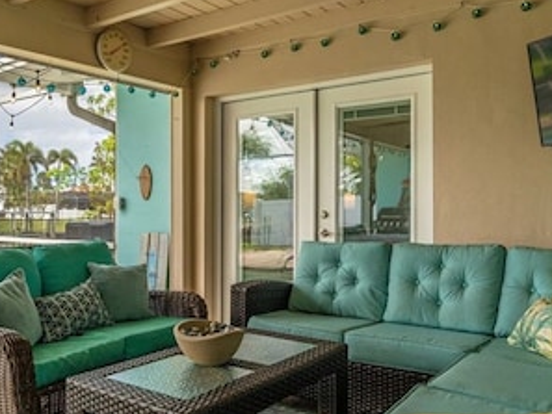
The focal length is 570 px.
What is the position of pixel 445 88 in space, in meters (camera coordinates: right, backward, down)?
(1.09, -3.96, -0.78)

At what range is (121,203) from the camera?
215 inches

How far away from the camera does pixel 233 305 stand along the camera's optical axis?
3.60m

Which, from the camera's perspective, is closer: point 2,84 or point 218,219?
point 218,219

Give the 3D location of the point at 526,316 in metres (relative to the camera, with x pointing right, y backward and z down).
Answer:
(1.21, -2.99, 0.54)

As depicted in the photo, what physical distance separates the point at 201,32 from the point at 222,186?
140 cm

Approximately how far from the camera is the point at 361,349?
3.11 meters

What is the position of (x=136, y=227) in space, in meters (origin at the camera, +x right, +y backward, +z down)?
(-1.36, -5.34, 0.20)

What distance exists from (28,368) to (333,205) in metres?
2.83

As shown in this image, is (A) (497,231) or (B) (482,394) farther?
(A) (497,231)

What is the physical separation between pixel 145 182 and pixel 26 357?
311cm

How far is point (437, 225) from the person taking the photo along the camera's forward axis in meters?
4.00

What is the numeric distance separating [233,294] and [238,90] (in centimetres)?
198

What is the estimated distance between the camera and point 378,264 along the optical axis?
12.1ft

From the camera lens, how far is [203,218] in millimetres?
5030

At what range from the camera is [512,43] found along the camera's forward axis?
3.76m

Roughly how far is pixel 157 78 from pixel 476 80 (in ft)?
8.06

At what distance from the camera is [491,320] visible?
3.30 metres

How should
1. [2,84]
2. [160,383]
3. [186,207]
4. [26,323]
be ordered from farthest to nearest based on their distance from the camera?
[2,84] > [186,207] > [26,323] > [160,383]

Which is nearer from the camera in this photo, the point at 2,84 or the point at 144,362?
the point at 144,362

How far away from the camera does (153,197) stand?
5231mm

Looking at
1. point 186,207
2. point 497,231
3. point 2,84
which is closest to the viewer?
point 497,231

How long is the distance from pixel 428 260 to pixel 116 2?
9.01 feet
